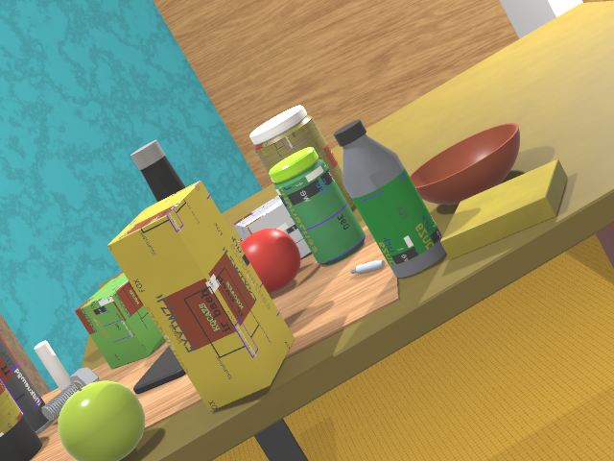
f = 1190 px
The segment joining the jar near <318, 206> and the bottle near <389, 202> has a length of 0.2 m.
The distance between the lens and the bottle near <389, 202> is 1.1 m.
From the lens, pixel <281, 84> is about 5.1 m away.
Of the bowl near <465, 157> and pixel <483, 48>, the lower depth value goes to the bowl near <465, 157>.
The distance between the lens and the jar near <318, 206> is 1.3 m.
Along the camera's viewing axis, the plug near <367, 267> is 1.2 m out.
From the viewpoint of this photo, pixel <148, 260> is 1.1 m away.
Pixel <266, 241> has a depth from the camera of 1.3 m.
